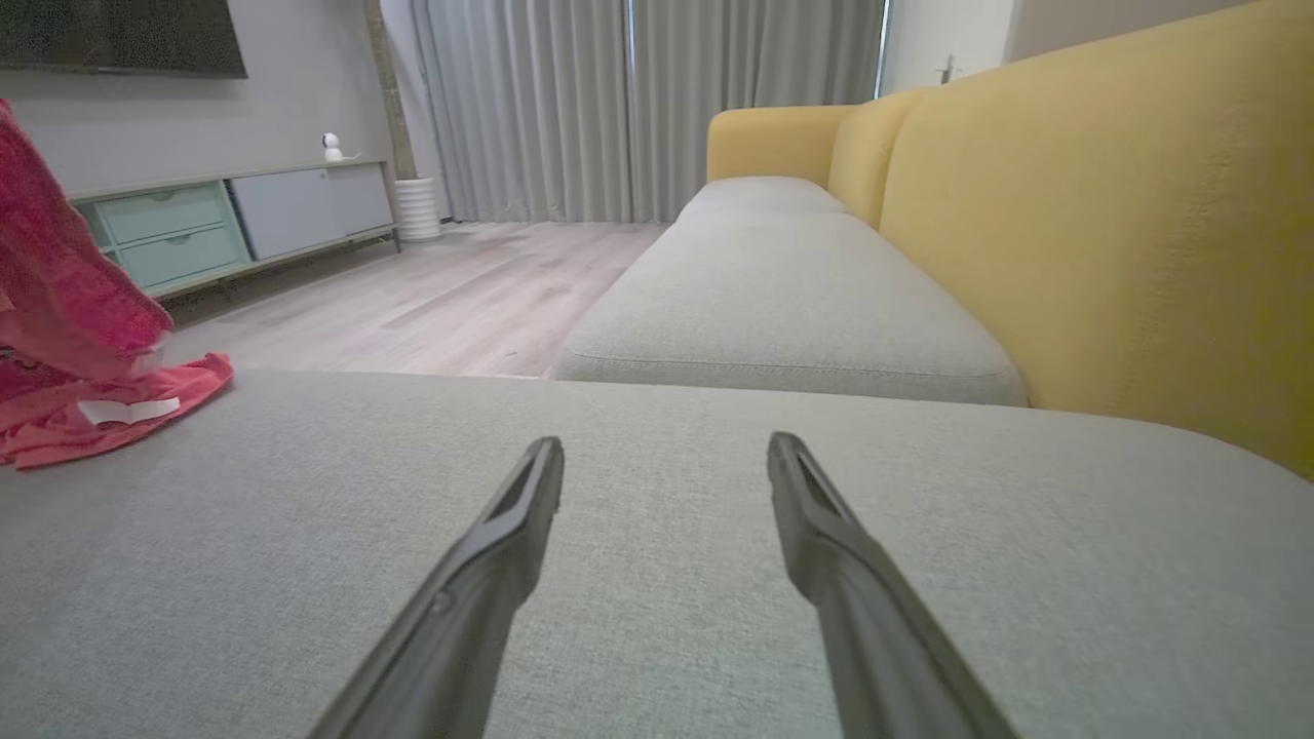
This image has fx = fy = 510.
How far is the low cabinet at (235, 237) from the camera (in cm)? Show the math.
Real size ~ 37.6 cm
Edges: (228, 174), (240, 273)
Size in the image = sqrt((240 - 228)**2 + (273 - 174)**2) = 100 px
Distance = focal length * real size / size in the image = 510 * 37.6 / 100 = 191.8 cm
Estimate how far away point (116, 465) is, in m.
0.330
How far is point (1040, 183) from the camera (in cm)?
59.3
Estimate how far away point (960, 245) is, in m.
0.812
